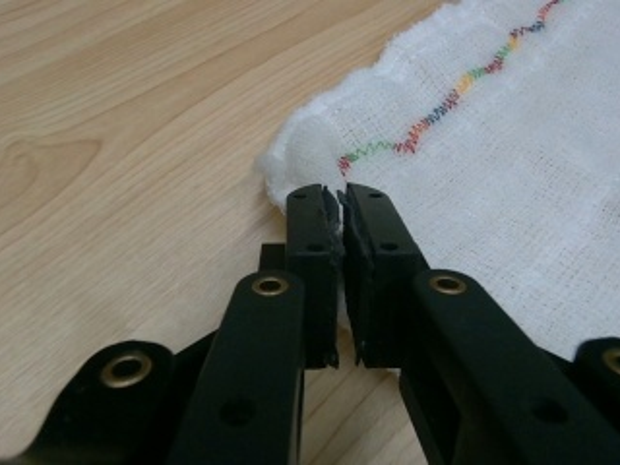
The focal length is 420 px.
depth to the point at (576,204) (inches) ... 5.4
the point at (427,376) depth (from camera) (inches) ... 2.9
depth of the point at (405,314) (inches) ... 3.2
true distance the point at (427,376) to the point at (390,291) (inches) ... 0.7
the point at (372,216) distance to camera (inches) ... 3.7
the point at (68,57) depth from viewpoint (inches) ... 5.8
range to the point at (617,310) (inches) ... 4.8
